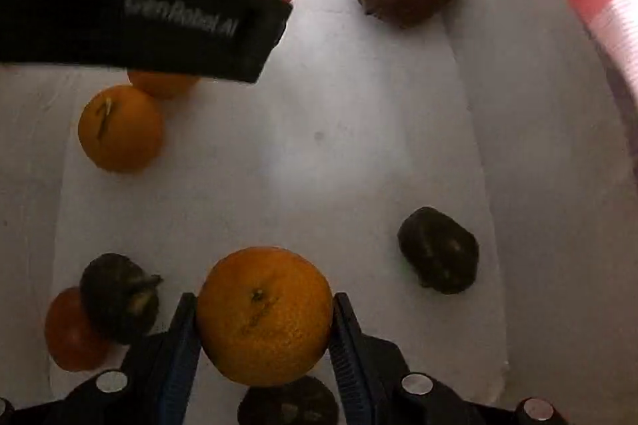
Is the orange at pixel (262, 299)'s width under 0.63 inches? Answer: no
Estimate how far from the lens the orange at pixel (262, 299) is. [inches] Digits only. Answer: 3.9
